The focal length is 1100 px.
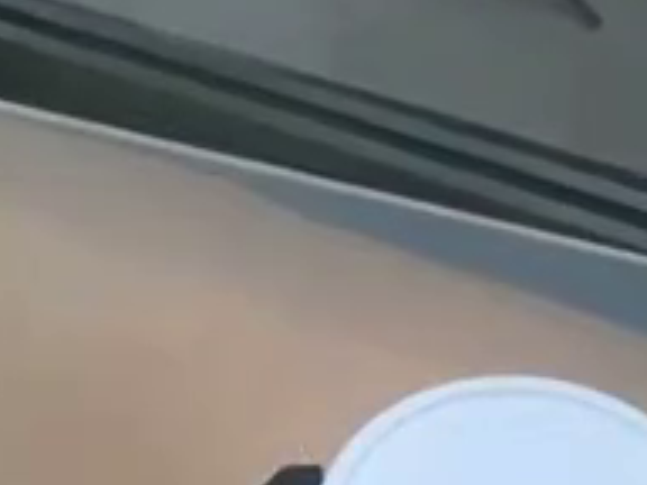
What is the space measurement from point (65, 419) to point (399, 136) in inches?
3.86

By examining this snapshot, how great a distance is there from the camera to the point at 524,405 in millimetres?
96

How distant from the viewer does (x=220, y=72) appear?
265mm

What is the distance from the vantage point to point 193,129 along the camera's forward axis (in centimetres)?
26.2

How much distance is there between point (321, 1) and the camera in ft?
6.97

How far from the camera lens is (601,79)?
6.445ft

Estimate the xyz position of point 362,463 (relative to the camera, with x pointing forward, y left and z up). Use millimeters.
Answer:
(91, -3, -19)

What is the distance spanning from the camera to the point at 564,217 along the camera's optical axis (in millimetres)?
236

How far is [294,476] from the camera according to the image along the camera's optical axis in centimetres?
9.9

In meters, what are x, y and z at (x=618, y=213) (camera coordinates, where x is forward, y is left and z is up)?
(0.238, -0.065, 0.006)

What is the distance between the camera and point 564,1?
2.17m

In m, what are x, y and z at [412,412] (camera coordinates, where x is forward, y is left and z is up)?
(0.095, -0.008, -0.015)

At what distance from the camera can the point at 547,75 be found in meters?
1.96
